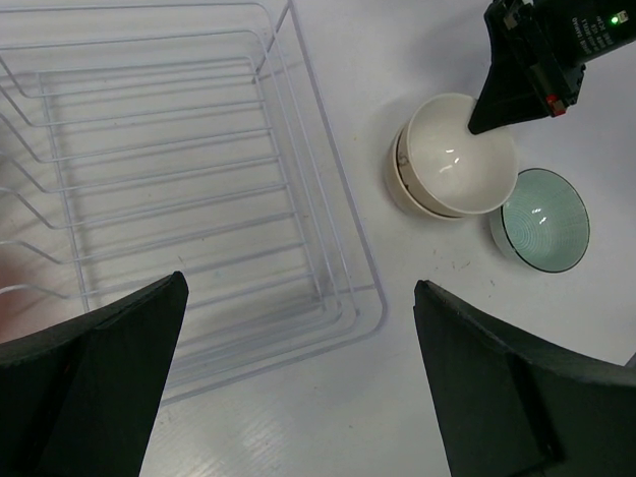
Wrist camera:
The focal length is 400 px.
Report the depth value at the spot at pixel (54,150).
Answer: 35.2 cm from the camera.
Quick one: the spot at pixel (439,80) or the spot at pixel (42,324), which is farther out from the camera?
Answer: That's the spot at pixel (439,80).
Distance of the spot at pixel (439,80) relative to the spot at pixel (190,137)?
Answer: About 30.5 cm apart.
How much further from the camera does the spot at pixel (472,413) appear to be than the spot at pixel (516,422)?
Answer: Something like 2.0 cm.
What's the 3D distance the spot at pixel (54,150) to the spot at pixel (42,324)?
Answer: roughly 15.4 cm
How far would I have to move to get from the spot at pixel (472,413) to the spot at pixel (205,106) in a straight line?
Answer: Around 38.2 cm, point to point.
what depth is the spot at pixel (205,106) at
Answer: Estimated at 39.9 cm.
